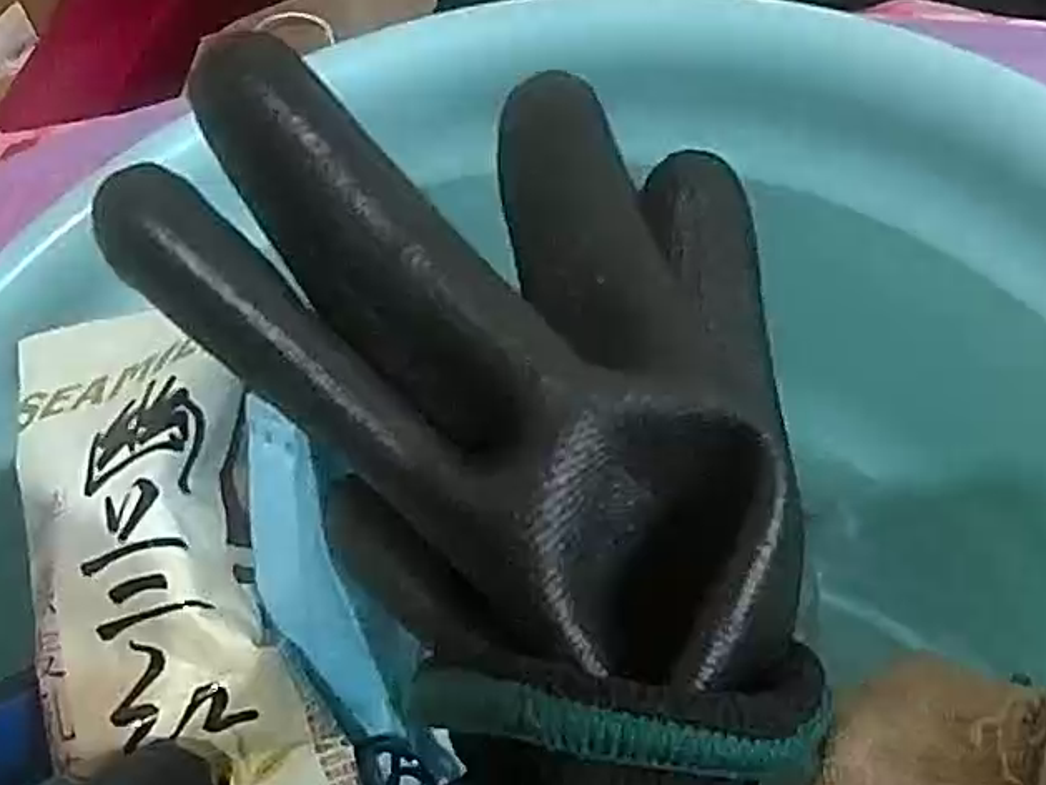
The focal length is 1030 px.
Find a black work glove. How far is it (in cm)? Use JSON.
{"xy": [567, 496], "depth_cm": 10.9}
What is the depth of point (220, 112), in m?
0.11
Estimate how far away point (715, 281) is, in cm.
12.9
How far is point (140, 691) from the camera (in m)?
0.14
